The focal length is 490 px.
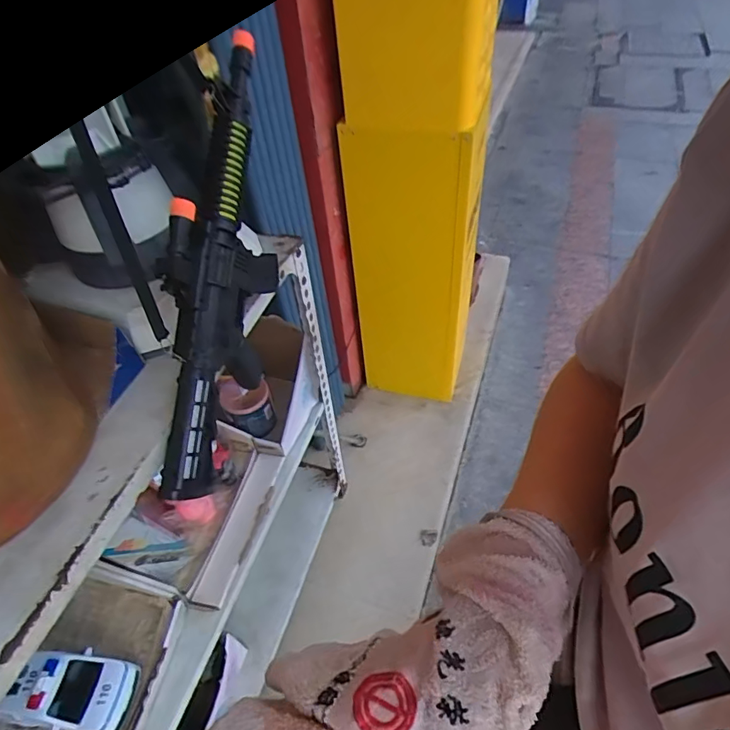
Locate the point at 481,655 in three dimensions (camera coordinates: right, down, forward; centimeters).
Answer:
(5.0, 12.3, 21.0)

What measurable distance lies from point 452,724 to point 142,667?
596mm

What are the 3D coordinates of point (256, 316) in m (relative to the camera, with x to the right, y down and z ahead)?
(-0.139, -0.061, 0.630)

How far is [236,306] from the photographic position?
531mm

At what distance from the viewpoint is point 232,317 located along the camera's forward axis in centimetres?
53.0

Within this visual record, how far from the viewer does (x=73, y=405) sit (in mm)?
467

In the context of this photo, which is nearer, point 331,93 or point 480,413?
point 331,93

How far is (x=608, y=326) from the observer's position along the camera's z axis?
12.48 inches

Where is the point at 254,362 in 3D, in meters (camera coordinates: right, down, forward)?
(-0.131, -0.003, 0.585)

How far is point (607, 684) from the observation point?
275 mm

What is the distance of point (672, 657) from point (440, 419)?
1.179 meters

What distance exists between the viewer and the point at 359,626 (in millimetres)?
1018

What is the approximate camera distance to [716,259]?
0.201 meters

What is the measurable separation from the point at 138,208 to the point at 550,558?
1.566 ft

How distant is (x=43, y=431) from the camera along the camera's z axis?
17.01 inches

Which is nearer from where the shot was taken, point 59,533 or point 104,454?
point 59,533

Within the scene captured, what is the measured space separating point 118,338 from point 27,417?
0.390ft

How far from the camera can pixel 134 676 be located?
610 mm

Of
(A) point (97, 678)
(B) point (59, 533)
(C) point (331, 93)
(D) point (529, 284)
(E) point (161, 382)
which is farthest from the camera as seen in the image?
(D) point (529, 284)

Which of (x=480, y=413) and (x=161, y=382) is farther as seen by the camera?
(x=480, y=413)

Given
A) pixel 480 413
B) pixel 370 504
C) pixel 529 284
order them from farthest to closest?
pixel 529 284 > pixel 480 413 > pixel 370 504

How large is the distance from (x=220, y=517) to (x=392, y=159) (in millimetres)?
856

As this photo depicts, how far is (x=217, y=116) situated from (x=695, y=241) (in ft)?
1.538
